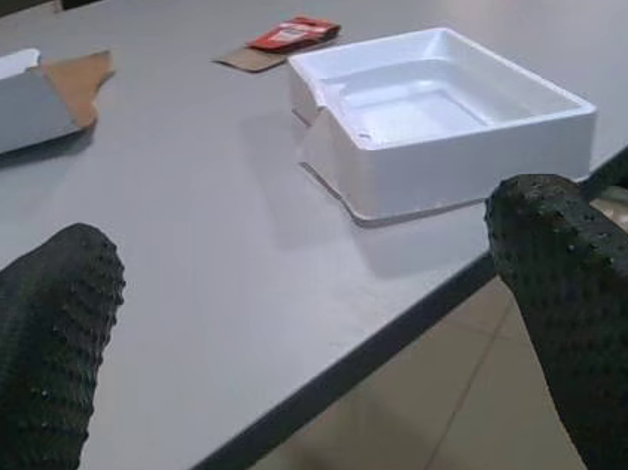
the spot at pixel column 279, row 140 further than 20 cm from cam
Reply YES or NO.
YES
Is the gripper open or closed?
It is open
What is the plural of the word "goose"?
The plural of "goose" is "geese".
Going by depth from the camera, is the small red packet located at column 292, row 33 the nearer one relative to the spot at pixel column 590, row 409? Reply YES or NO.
NO
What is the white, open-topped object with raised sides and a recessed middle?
It looks like a shallow white tray or box.
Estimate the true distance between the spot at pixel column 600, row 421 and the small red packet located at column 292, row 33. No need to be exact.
It's about 49 cm.
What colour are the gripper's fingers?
Black or very dark grey
